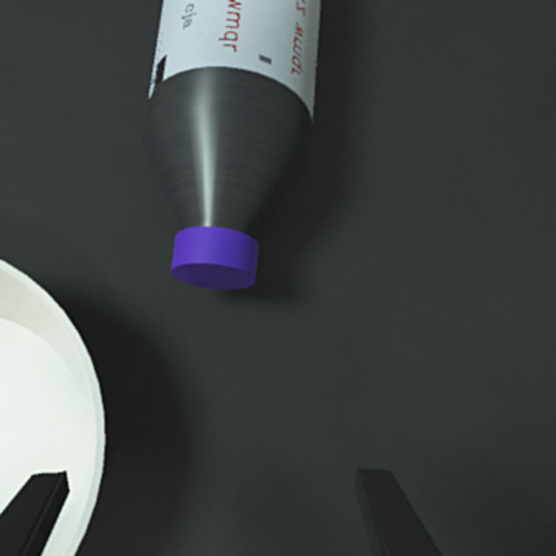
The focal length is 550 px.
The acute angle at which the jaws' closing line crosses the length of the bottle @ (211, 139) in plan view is 84 degrees.
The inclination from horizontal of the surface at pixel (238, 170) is 34 degrees.
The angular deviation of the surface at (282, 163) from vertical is 31 degrees.
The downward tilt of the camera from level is 72 degrees.
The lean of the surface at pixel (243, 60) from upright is 82 degrees.
